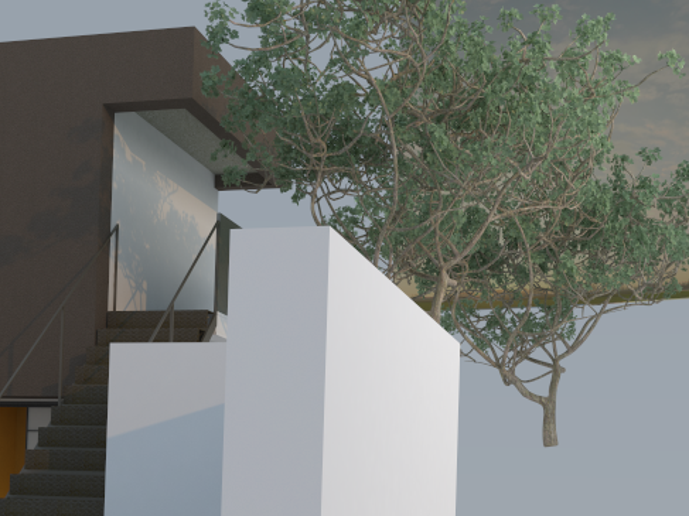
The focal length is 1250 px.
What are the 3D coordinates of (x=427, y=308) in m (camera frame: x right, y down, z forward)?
(1.62, 1.00, 24.57)

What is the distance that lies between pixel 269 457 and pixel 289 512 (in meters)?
0.27

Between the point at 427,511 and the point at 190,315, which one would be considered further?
the point at 190,315

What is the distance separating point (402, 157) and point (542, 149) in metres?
1.49

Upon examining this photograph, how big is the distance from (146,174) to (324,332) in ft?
29.1

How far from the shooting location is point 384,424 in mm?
7032

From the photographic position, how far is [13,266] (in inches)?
517

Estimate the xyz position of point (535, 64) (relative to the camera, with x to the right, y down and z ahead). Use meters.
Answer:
(1.57, -1.56, 10.83)

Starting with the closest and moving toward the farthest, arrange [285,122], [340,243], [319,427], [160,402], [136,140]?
[319,427]
[340,243]
[160,402]
[285,122]
[136,140]

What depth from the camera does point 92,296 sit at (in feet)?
42.2

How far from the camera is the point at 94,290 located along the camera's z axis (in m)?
12.9

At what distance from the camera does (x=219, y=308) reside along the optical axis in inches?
516

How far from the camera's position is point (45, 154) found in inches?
523

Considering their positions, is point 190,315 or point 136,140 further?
point 136,140

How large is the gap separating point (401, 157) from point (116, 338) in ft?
11.1

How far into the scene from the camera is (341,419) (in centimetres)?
605

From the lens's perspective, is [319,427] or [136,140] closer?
[319,427]

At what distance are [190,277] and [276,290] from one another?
981 cm

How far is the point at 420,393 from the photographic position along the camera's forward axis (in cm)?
818

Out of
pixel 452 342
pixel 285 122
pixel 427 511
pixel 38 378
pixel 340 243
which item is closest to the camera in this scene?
pixel 340 243

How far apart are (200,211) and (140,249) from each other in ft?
6.69

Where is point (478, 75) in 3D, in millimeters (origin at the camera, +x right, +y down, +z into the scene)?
(1222, -1638, 11999)

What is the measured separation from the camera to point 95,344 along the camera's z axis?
12795 millimetres
